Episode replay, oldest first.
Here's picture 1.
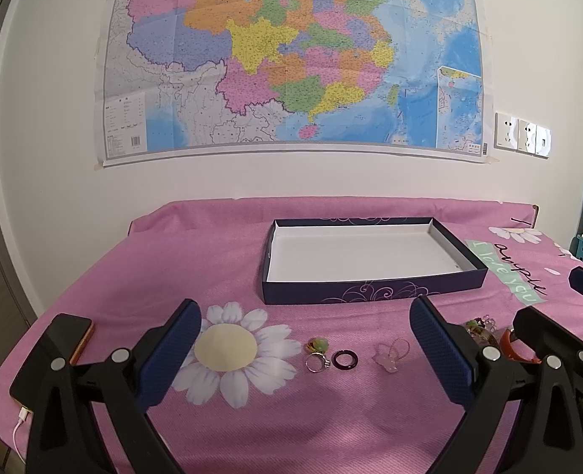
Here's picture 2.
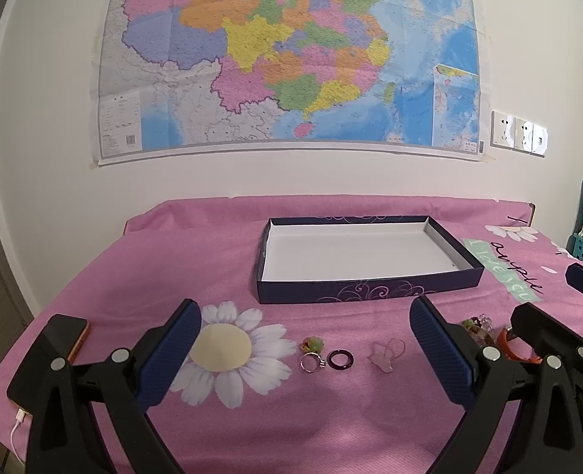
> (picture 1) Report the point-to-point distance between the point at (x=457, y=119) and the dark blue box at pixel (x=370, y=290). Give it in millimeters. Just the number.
449
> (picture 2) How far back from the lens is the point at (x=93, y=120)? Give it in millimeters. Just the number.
452
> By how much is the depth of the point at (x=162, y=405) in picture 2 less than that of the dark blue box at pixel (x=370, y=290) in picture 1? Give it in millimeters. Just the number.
121
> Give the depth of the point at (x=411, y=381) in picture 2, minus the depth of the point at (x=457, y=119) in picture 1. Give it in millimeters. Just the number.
-260
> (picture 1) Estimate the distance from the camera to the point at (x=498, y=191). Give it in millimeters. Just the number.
502
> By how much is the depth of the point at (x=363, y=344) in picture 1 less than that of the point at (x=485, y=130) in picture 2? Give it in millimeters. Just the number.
216
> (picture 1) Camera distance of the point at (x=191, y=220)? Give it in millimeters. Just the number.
523
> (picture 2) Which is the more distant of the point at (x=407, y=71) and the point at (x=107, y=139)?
point at (x=107, y=139)
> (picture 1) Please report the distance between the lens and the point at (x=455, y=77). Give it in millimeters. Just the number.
403
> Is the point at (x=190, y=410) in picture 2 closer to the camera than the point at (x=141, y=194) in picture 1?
Yes
